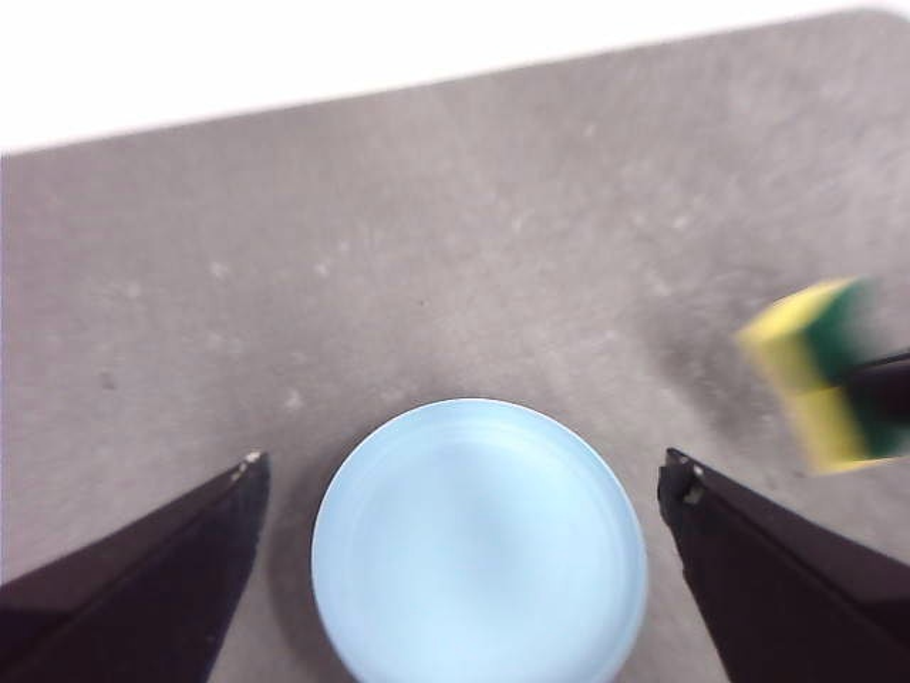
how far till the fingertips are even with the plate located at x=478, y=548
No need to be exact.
around 23 cm
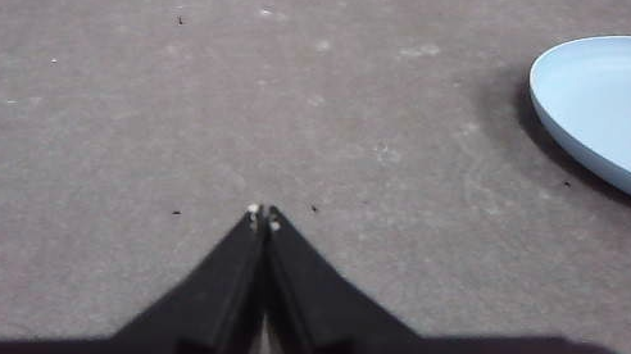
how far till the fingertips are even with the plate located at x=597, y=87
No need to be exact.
around 27 cm
